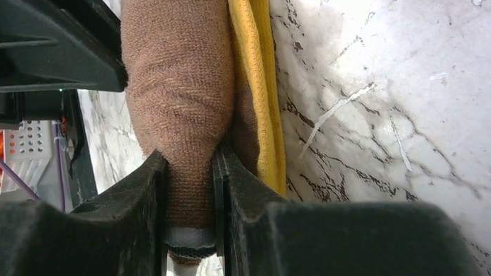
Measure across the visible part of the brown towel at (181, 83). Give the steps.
Real span ≈ 4.5 cm
Opposite edges: (127, 88), (233, 79)
Apparent span = √((233 − 127)² + (88 − 79)²) = 106 px
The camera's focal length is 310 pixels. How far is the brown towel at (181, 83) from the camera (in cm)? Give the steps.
Depth = focal length × real span ÷ apparent span = 310 × 4.5 ÷ 106 = 13.2 cm
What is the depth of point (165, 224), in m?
0.081
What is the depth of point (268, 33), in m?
0.139
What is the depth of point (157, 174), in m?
0.100
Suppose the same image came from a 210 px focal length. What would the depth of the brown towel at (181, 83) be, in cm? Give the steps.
Depth = focal length × real span ÷ apparent span = 210 × 4.5 ÷ 106 = 8.9 cm
